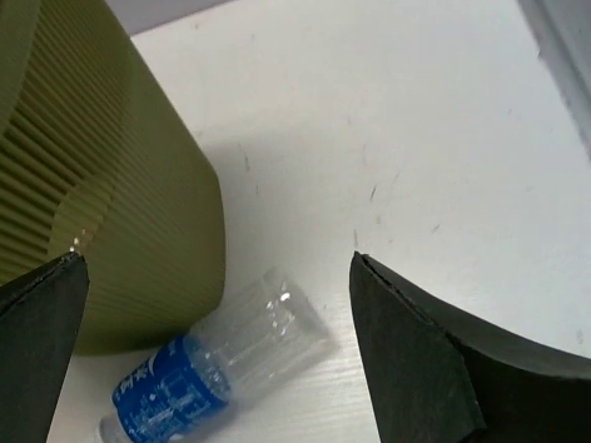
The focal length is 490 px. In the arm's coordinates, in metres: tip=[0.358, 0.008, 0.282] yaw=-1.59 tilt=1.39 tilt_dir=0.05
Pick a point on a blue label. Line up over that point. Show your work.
Blue label: at (160, 401)
Spot straight below the gripper: (351, 388)
Gap right in the image ≈ -0.128 m
Gap up in the image ≈ -0.012 m
Image right, in the arm's axes = (cos(yaw), sin(yaw)) = (cos(-1.59), sin(-1.59)) = (-0.019, -1.000)
Image up, in the arm's axes = (-sin(yaw), cos(yaw)) = (1.000, -0.019)
Move = gap right × image right + gap up × image up = -0.128 × (-0.019, -1.000) + (-0.012) × (1.000, -0.019) = (-0.010, 0.128) m
Goal = tip + move = (0.358, 0.008) + (-0.010, 0.128) = (0.348, 0.136) m
Length of the move = √((-0.010)² + 0.128²) = 0.128 m
Lined up to begin with (within 0.02 m)? 0.128 ≥ 0.02, so no
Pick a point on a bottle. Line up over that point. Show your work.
Bottle: at (267, 332)
Spot straight below the gripper: (351, 388)
Gap right in the image ≈ -0.064 m
Gap up in the image ≈ 0.047 m
Image right, in the arm's axes = (cos(yaw), sin(yaw)) = (cos(-1.59), sin(-1.59)) = (-0.019, -1.000)
Image up, in the arm's axes = (-sin(yaw), cos(yaw)) = (1.000, -0.019)
Move = gap right × image right + gap up × image up = -0.064 × (-0.019, -1.000) + 0.047 × (1.000, -0.019) = (0.048, 0.063) m
Goal = tip + move = (0.358, 0.008) + (0.048, 0.063) = (0.406, 0.071) m
Length of the move = √(0.048² + 0.063²) = 0.079 m
Lined up to begin with (within 0.02 m)? 0.079 ≥ 0.02, so no
